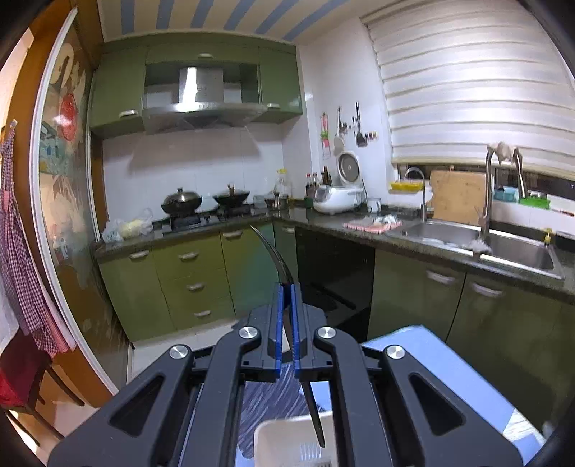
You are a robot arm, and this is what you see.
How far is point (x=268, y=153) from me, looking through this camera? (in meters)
2.044 meters or so.
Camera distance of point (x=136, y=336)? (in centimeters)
Maybe 119.7 centimeters.
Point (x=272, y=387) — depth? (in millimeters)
Looks like 318 millimeters.
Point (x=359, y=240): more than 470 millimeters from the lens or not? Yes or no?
yes
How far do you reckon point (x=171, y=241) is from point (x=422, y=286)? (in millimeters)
I'd say 1329 millimeters.
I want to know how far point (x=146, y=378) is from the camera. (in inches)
That's 1.9 inches.
